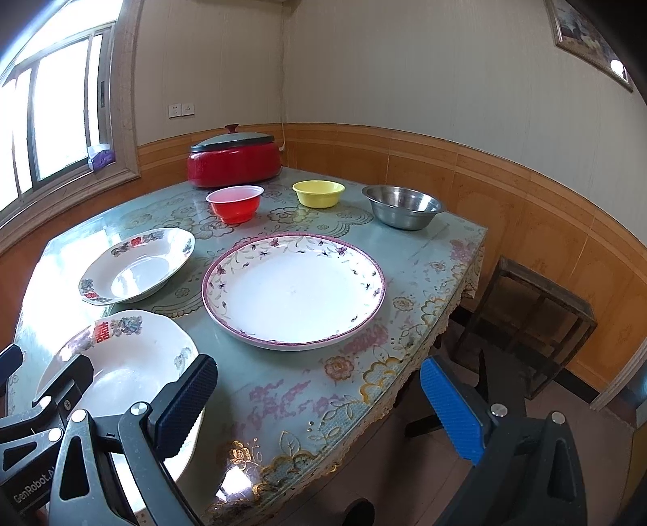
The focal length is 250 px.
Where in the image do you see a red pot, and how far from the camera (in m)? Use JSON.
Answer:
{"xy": [235, 164], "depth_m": 0.634}

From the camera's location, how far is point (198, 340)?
26.2 centimetres

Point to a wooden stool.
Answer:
(549, 289)

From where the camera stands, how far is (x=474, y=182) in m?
0.96

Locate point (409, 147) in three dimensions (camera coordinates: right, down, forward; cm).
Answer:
(48.8, -71.7, 111.9)

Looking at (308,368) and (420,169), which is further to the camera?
(420,169)

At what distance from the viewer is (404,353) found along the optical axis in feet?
0.84

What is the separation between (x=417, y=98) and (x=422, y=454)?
167.1 cm

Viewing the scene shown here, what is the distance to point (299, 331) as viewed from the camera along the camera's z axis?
10.89 inches

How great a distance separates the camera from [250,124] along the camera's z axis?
141.8 cm

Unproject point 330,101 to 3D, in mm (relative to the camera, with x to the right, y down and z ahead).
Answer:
(77, -1154, 1280)

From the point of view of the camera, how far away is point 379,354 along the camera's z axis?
0.843 feet

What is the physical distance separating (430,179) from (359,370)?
1.21 meters

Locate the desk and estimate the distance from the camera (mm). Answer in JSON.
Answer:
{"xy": [409, 283], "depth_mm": 360}

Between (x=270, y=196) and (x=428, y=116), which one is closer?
(x=270, y=196)

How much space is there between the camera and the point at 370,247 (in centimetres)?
43.9

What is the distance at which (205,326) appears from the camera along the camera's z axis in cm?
27.9

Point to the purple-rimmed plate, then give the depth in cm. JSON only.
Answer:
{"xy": [293, 289], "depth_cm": 33.2}

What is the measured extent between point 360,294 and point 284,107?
5.946ft

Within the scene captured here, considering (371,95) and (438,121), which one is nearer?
(438,121)

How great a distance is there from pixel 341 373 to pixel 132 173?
58.83 inches
